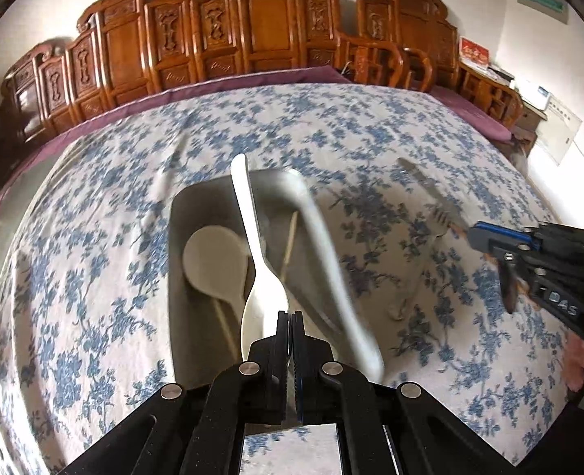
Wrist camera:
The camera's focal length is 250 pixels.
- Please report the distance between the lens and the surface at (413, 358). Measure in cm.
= 17.5
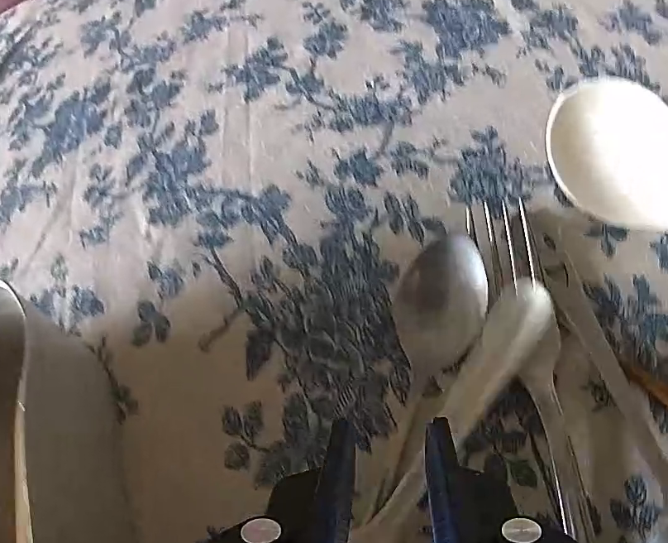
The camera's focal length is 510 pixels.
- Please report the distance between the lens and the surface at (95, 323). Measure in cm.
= 18.7
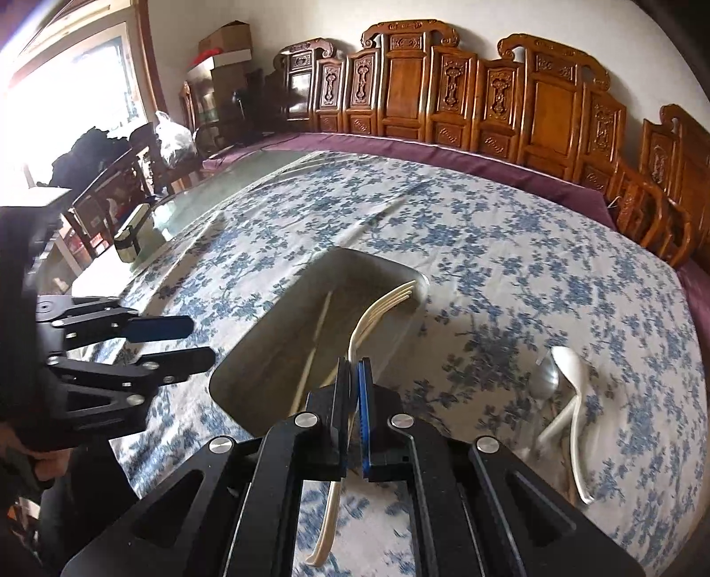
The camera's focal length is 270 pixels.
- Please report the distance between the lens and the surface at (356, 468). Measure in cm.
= 19.1
